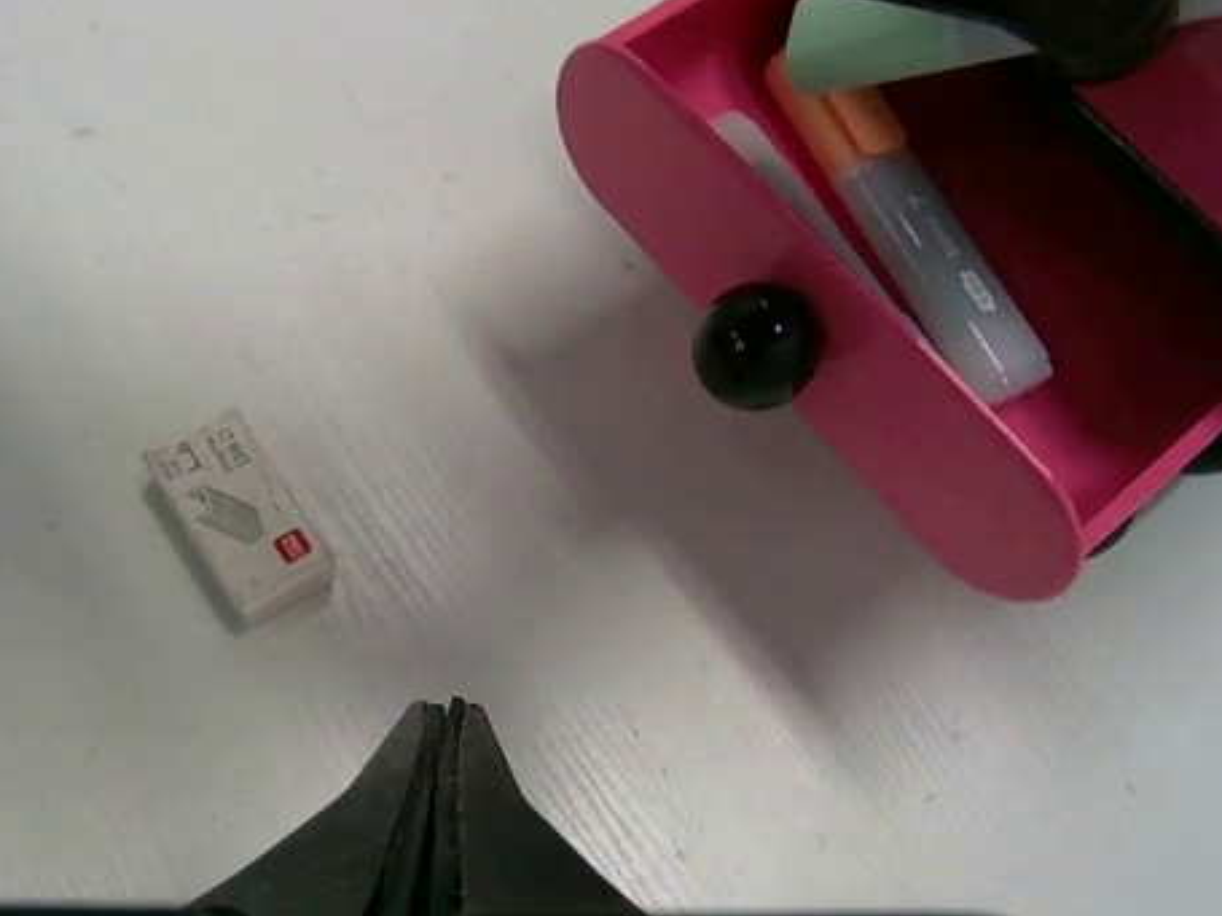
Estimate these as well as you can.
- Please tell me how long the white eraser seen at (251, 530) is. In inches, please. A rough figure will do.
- around 2 in
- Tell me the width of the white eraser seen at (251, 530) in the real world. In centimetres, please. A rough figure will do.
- around 3 cm
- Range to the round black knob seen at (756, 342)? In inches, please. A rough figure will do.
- around 9 in
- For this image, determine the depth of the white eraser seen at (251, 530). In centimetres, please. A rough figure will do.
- around 29 cm
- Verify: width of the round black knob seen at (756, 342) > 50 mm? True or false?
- false
